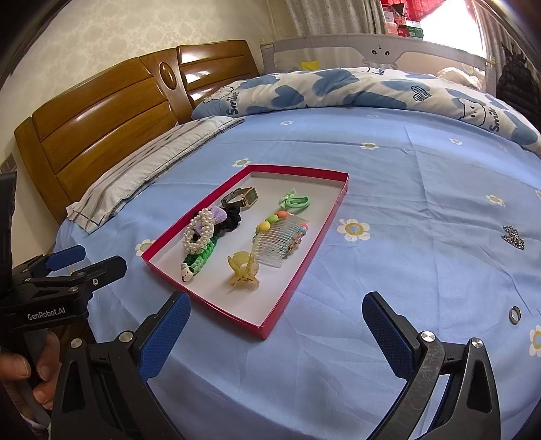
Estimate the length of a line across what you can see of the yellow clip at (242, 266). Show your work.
Real span ~ 3.2 cm
Opposite edges: (242, 250), (243, 281)
Apparent span = sqrt((243 - 242)**2 + (281 - 250)**2) = 31 px
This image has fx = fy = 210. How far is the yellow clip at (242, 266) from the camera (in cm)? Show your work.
Depth = focal length * real span / apparent span = 210 * 3.2 / 31 = 21.7 cm
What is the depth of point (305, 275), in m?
0.227
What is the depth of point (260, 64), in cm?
137.8
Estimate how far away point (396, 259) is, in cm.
21.7
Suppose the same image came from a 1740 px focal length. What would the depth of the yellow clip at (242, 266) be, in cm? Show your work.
Depth = focal length * real span / apparent span = 1740 * 3.2 / 31 = 179.6 cm
